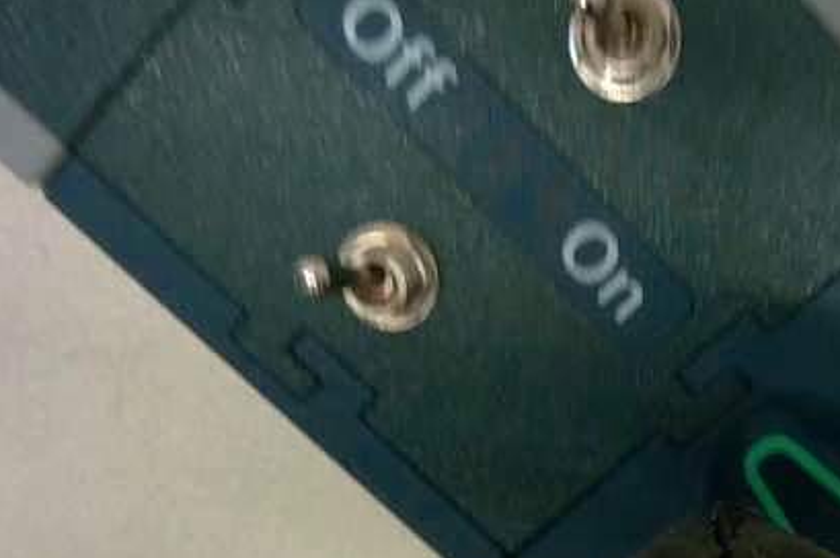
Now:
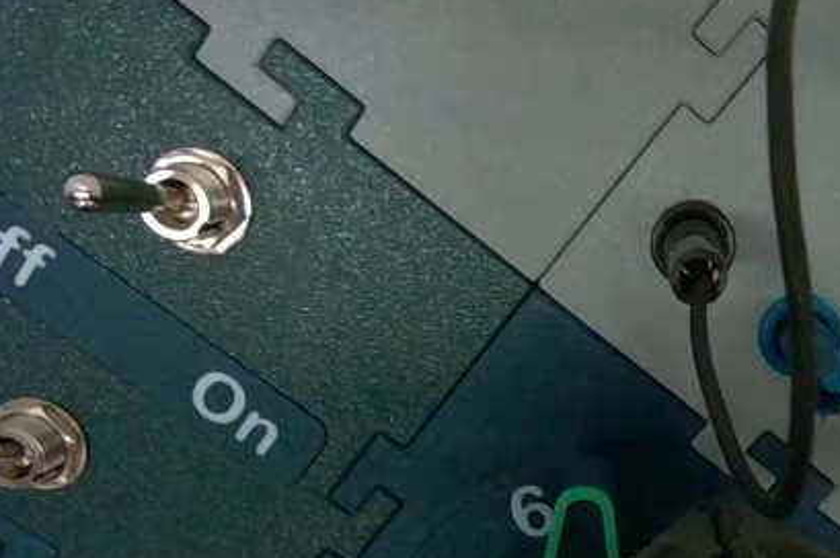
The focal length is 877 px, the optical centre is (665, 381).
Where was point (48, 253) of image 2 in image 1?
[450, 75]
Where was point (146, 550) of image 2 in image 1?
[471, 406]
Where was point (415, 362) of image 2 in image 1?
[805, 243]
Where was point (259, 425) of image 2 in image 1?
[625, 289]
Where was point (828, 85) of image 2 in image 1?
out of view
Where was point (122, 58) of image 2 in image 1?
out of view
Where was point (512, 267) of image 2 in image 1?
out of view
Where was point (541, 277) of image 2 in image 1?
out of view
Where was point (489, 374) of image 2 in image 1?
out of view
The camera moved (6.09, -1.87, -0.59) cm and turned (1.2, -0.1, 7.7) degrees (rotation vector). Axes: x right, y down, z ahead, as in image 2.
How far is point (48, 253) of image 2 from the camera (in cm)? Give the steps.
Same point in image 1: (450, 75)
Lens distortion: small
With the camera's turn undone = (450, 75) rotated by (-1.2, 0.1, -7.7) degrees = (415, 127)
Parallax in x = 415 − 48 = 367 px
Pixels from centre = 415 − 665 = -250 px
Depth = (focal length × move right − pixels from centre × move ahead) / parallax = (877 × 6.09 − (-250) × (-0.59)) / 367 = (5340.93 − 147.5) / 367 = 5193.43 / 367 = 14.2 cm
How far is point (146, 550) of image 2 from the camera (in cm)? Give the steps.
Same point in image 1: (471, 406)
Lens distortion: small
With the camera's turn undone = (471, 406) rotated by (-1.2, 0.1, -7.7) degrees = (479, 450)
Parallax in x = 479 − 146 = 333 px
Pixels from centre = 479 − 665 = -186 px
Depth = (focal length × move right − pixels from centre × move ahead) / parallax = (877 × 6.09 − (-186) × (-0.59)) / 333 = (5340.93 − 109.74) / 333 = 5231.19 / 333 = 15.7 cm
